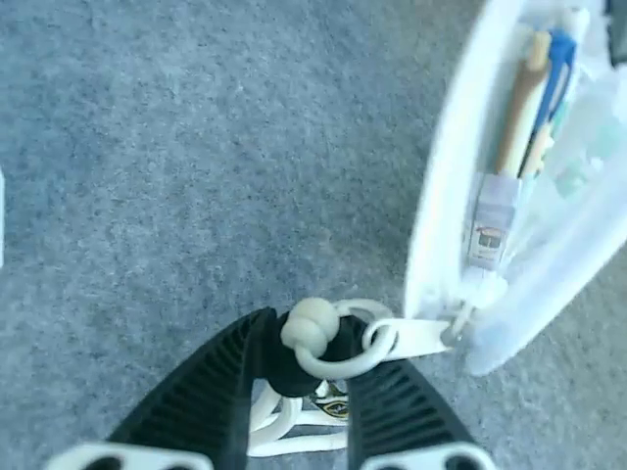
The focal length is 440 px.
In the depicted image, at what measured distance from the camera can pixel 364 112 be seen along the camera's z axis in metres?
0.295

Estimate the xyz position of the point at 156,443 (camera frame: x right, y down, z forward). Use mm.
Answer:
(-28, 35, 74)

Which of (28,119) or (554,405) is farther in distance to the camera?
(554,405)

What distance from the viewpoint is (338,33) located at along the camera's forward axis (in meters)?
0.321

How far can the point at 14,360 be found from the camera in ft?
0.524

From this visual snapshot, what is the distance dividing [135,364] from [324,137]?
0.538ft

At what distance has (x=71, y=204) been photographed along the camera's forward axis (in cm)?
19.3

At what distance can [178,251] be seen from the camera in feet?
0.668

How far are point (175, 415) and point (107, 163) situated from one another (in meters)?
0.162

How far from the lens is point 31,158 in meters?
0.195

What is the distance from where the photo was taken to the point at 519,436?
0.770ft

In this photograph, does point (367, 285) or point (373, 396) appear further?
point (367, 285)

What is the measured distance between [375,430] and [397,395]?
10mm

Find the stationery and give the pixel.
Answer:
(524, 109)

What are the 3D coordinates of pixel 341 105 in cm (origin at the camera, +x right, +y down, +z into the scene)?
(1.0, -8.5, 28.8)

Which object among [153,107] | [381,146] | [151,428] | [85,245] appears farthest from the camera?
[381,146]

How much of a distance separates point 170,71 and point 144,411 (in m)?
0.212

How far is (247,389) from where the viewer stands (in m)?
0.097
